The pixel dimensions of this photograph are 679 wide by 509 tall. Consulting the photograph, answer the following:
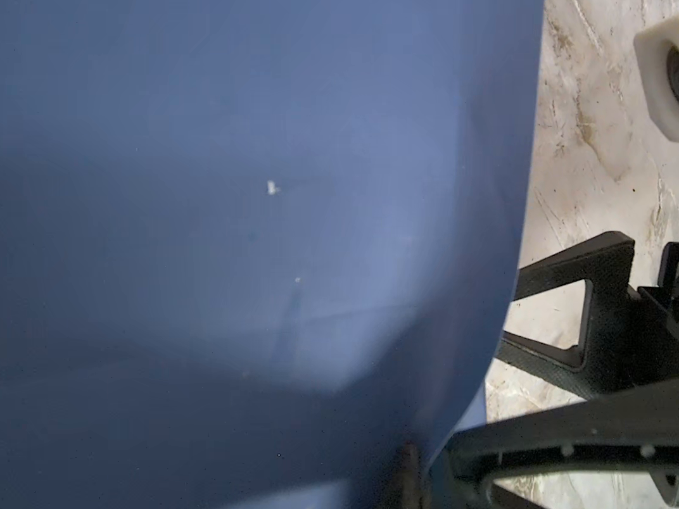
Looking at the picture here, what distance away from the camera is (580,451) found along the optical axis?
0.084 meters

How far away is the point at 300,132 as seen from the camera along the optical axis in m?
0.072

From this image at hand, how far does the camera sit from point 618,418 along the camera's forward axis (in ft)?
0.261

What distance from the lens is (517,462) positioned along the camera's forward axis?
3.57 inches

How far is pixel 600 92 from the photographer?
275 millimetres

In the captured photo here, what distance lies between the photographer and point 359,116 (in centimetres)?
8.1

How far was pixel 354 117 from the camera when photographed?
8.0cm

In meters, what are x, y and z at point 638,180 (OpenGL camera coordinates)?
(0.248, 0.056, -0.309)

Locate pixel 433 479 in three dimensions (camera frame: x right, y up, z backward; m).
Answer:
(0.018, -0.040, -0.081)

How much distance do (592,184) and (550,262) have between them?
16.6 centimetres

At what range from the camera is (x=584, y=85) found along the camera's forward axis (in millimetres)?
263

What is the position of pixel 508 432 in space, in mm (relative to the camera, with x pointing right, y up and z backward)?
(38, -37, -91)

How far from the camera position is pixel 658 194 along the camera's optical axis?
1.083 feet
